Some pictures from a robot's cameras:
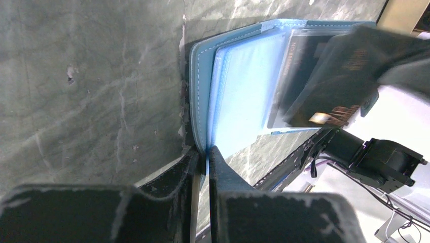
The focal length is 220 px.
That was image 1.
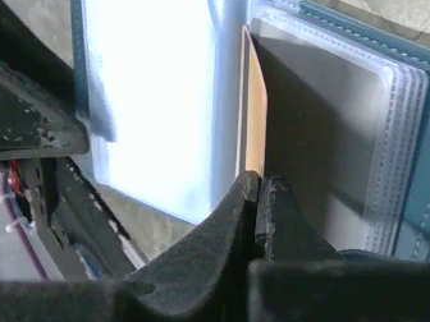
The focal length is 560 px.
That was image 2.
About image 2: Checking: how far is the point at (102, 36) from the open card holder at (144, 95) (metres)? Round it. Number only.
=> 0.03
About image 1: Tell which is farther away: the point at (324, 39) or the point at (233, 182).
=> point at (324, 39)
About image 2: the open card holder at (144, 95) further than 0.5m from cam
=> no
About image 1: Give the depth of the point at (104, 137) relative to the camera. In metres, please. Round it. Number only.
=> 0.10
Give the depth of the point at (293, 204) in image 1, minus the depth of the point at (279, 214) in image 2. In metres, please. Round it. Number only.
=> -0.08
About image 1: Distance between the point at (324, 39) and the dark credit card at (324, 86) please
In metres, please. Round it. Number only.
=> 0.03
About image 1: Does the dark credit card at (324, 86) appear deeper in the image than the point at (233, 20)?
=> yes
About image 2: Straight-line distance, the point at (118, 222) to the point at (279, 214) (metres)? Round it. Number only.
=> 0.25
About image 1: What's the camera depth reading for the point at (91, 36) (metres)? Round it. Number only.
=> 0.07
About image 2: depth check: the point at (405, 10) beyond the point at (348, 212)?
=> no
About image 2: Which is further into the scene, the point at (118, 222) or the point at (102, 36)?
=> point at (118, 222)
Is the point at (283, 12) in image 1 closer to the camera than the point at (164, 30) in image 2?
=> yes
